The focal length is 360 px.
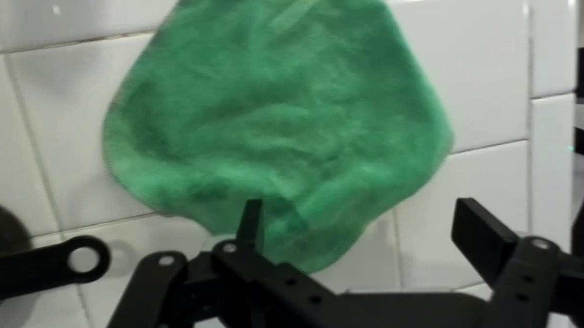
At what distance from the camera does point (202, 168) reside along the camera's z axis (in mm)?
236

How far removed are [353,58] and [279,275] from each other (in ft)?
0.594

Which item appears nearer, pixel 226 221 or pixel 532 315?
pixel 532 315

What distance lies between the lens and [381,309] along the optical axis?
8.8cm

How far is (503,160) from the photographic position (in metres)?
0.268

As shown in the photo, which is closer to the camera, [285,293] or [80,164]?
[285,293]

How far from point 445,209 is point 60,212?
269 millimetres

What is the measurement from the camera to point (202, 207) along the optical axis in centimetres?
23.8

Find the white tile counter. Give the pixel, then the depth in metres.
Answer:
[466, 63], 0.251 metres

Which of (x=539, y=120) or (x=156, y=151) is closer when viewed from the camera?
(x=156, y=151)

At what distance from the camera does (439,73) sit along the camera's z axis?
0.250 m

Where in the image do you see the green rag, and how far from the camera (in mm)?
(282, 126), 241 mm

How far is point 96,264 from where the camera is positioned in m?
0.225

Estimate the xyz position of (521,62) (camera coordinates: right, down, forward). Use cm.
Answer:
(16.5, -7.3, 25.6)

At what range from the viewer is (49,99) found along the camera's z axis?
21.9cm

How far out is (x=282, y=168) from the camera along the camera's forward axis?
0.243m

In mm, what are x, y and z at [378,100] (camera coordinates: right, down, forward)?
(59, -44, 244)

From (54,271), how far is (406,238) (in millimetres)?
232

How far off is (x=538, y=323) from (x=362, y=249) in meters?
0.194
